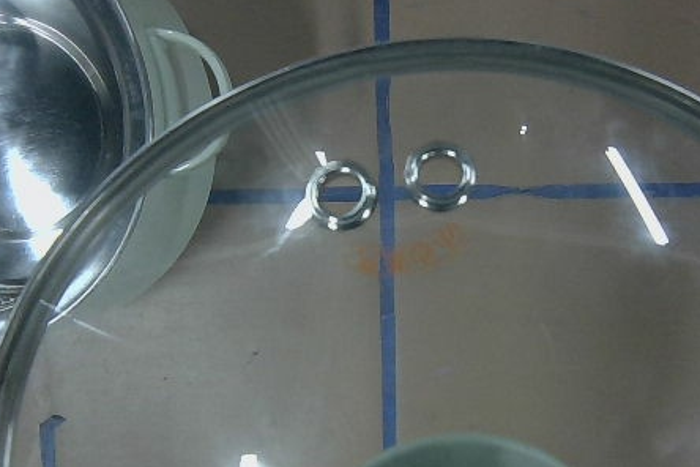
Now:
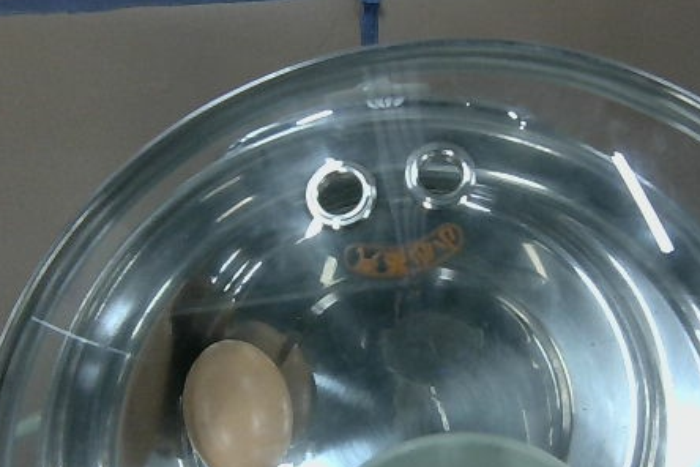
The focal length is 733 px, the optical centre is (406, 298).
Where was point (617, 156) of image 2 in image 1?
moved
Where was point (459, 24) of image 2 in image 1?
out of view
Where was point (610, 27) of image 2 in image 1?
out of view
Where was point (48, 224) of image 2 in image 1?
out of view
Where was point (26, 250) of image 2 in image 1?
out of view
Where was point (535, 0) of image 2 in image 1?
out of view
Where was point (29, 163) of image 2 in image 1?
out of view
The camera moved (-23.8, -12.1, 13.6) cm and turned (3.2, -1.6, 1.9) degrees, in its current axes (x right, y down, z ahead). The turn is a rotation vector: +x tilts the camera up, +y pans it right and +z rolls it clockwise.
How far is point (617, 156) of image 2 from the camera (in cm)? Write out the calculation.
Same point in image 1: it moved, so can't triangulate
Estimated depth ≈ 21.2 cm
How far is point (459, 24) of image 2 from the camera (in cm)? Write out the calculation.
Same point in image 1: out of view, so can't triangulate
Estimated depth ≈ 34.0 cm
